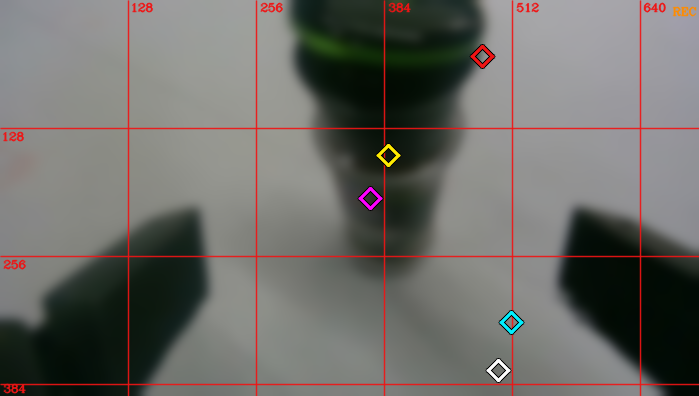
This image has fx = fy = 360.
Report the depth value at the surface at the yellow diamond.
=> I'd estimate 3.4in.
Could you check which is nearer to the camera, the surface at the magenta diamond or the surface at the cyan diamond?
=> The surface at the magenta diamond, it seems.
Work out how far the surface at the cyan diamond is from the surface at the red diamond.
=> Best guess: 6.3in.
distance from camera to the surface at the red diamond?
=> 8.7in, roughly.
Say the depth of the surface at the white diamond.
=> Approximately 5.3in.
